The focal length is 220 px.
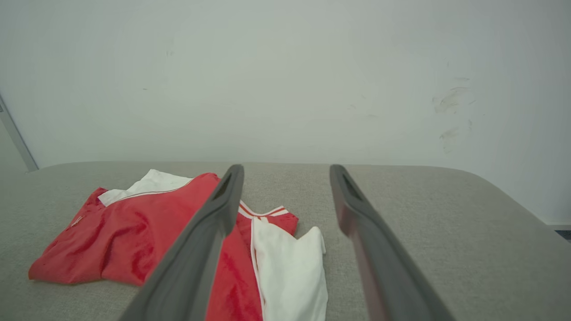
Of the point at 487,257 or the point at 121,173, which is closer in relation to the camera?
the point at 487,257

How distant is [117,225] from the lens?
260 millimetres

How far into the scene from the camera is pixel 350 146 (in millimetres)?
631

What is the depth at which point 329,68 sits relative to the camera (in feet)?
1.821

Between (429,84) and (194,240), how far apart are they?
64.8 cm

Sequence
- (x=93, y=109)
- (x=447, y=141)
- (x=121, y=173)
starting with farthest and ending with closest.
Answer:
(x=93, y=109) → (x=447, y=141) → (x=121, y=173)

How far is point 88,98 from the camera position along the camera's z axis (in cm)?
67.6

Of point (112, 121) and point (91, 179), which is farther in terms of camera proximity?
point (112, 121)

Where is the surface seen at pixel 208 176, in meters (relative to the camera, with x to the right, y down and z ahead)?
(-0.132, 0.033, 0.379)

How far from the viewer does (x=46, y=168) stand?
537 mm

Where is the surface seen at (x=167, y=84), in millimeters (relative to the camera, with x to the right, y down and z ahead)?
(-339, -212, 626)

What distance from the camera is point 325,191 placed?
37.2 centimetres

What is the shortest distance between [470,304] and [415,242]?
0.262 ft

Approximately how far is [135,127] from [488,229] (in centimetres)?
88.5

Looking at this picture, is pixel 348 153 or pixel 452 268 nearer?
pixel 452 268

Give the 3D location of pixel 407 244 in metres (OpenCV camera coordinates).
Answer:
(0.152, 0.108, 0.266)

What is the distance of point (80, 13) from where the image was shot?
1.883 feet

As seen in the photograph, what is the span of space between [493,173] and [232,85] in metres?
0.790

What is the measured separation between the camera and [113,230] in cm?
25.2

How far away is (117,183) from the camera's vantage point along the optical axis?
0.432 m

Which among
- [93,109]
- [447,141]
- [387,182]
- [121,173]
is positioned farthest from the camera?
[93,109]

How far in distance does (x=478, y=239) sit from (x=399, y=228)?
9.6 cm

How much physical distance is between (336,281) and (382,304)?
7.77 inches
